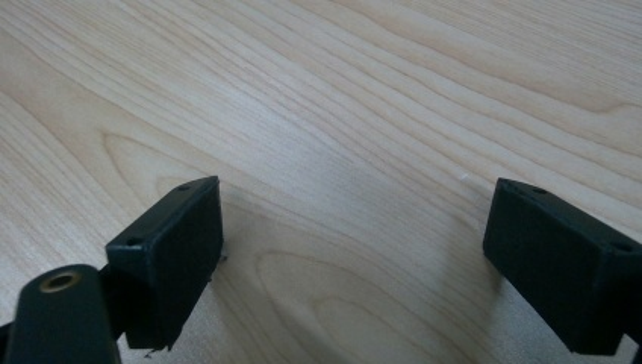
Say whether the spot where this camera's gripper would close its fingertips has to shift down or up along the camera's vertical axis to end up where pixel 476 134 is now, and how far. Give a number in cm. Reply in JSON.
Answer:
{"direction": "up", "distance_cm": 2.6}

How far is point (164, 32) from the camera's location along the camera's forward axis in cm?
14.7

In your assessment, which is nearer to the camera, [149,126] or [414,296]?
[414,296]

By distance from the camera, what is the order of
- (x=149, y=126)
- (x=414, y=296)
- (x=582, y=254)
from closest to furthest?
1. (x=582, y=254)
2. (x=414, y=296)
3. (x=149, y=126)

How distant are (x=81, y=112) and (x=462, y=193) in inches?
5.68

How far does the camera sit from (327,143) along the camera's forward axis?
119 mm

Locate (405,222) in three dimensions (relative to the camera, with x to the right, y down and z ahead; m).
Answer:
(0.027, 0.013, 0.105)

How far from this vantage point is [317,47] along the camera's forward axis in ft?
0.47

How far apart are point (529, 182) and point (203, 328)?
4.46 inches

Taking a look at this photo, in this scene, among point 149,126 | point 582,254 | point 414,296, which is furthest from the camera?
point 149,126

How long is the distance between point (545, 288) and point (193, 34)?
158mm

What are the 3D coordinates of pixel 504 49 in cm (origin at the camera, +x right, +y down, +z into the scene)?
(8.0, -5.8, 14.1)

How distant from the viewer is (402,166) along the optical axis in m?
0.11

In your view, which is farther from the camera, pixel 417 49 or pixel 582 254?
pixel 417 49

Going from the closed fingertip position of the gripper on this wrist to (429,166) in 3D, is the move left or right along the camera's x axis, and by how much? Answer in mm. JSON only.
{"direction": "right", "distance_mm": 29}

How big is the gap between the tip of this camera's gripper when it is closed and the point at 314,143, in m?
0.03

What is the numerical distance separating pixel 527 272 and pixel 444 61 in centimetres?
9.5

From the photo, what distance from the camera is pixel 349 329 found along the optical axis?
0.09 meters

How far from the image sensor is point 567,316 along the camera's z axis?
0.211 feet

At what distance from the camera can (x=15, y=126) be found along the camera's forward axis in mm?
123

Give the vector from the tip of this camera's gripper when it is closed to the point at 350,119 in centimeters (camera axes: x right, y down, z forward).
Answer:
(0.3, -3.2, 1.2)

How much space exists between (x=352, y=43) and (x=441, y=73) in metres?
0.04

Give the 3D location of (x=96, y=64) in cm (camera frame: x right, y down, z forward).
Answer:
(-9.5, -5.0, 13.8)

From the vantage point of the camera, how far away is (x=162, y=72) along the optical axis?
136mm

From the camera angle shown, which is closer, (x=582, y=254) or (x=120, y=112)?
(x=582, y=254)

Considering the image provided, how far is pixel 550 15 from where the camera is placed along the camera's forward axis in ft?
0.49

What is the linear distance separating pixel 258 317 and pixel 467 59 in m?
0.13
